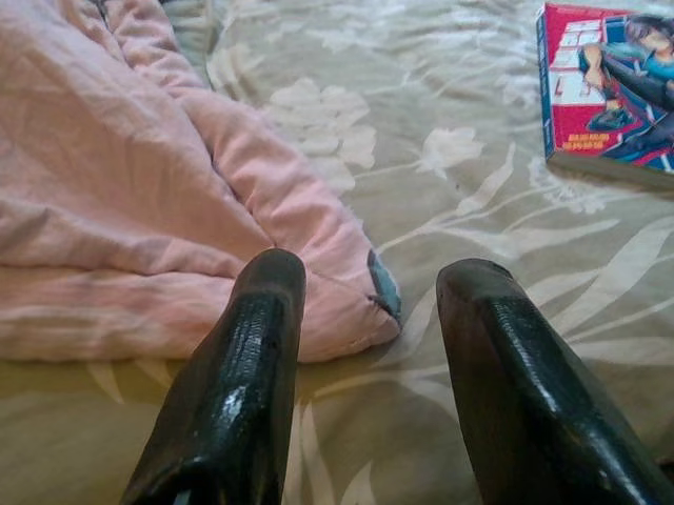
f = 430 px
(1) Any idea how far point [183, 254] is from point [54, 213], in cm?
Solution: 6.1 cm
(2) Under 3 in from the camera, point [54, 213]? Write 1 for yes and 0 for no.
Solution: 0
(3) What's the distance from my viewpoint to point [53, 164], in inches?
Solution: 8.9 in
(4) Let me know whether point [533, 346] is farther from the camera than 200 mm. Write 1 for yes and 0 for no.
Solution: 0
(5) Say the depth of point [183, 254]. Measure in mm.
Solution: 213 mm
